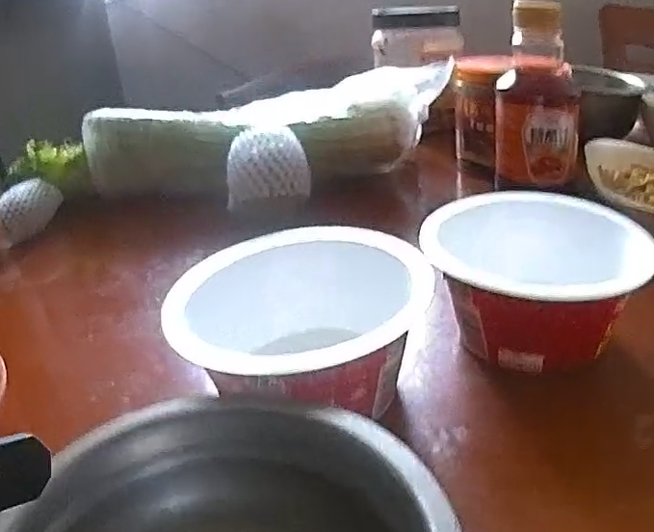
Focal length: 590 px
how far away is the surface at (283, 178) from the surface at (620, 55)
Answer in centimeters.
roughly 103.5 cm
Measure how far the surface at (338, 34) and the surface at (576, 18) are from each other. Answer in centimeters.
roughly 57.4 cm
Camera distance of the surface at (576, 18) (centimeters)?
roughly 128.9 cm
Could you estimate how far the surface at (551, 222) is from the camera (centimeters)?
roughly 29.4 cm
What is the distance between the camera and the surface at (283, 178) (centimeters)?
roughly 40.9 cm
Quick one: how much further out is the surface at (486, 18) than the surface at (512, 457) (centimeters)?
roughly 111.5 cm
